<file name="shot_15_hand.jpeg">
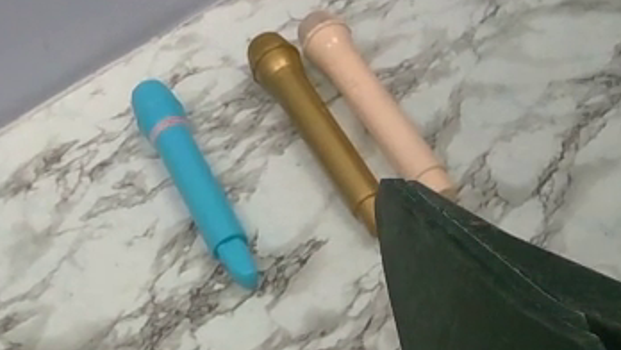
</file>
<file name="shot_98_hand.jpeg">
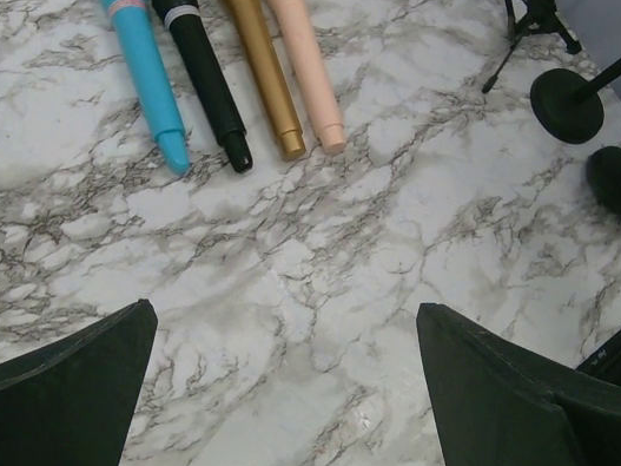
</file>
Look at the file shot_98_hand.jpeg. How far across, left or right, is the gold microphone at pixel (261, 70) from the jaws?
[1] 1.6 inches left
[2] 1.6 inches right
1
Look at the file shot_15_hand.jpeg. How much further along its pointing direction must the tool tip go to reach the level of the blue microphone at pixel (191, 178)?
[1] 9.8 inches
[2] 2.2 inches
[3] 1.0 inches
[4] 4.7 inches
1
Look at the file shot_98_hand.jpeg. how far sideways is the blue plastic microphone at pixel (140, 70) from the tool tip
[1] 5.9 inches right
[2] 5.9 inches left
2
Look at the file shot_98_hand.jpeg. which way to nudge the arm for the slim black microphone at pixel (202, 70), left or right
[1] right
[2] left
2
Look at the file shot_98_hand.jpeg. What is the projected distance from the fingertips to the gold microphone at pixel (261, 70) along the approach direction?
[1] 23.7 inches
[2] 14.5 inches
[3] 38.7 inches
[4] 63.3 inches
2
